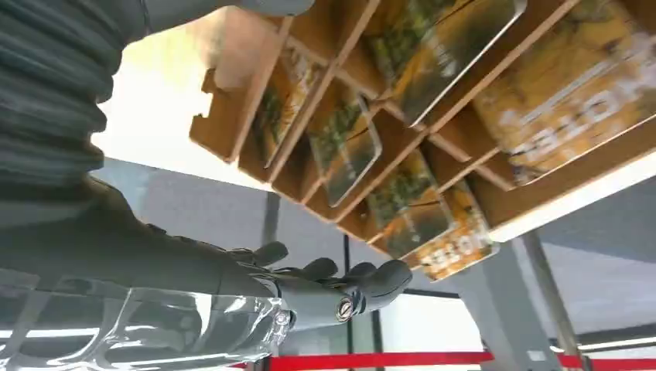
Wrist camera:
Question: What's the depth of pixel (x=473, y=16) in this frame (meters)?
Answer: 0.106 m

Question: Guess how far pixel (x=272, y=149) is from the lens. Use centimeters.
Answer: 21.3 cm

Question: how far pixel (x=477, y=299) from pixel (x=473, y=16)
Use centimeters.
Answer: 133.0 cm

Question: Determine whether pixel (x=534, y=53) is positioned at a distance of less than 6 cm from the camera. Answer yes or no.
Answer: No

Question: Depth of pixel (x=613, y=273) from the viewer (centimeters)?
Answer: 317.4 cm

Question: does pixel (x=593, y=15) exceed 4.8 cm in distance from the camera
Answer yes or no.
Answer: Yes

